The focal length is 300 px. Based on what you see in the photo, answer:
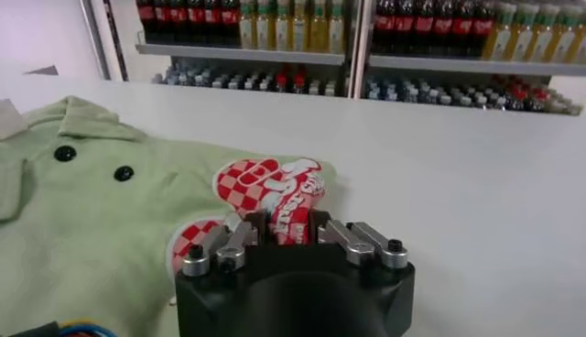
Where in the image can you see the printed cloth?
[279,197]

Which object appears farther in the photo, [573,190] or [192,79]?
[192,79]

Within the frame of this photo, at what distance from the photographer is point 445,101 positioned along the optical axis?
126.3cm

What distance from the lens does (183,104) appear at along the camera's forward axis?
1.412ft

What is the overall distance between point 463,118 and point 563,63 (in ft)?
3.70

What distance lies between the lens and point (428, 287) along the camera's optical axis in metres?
0.19

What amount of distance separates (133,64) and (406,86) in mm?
1855

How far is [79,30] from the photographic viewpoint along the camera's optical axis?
6.412 ft

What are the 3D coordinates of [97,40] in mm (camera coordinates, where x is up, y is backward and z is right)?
(863, -1975, -1307)

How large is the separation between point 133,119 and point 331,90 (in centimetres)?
105.1

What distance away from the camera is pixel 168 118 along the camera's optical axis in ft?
1.28

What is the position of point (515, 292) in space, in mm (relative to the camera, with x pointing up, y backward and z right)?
(-76, -191, 139)

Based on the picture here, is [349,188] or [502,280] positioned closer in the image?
[502,280]

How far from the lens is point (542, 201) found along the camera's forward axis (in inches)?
10.74

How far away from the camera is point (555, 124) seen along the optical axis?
1.396ft

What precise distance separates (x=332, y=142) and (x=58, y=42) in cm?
247.2

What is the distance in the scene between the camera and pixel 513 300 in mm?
186

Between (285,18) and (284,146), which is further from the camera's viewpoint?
(285,18)
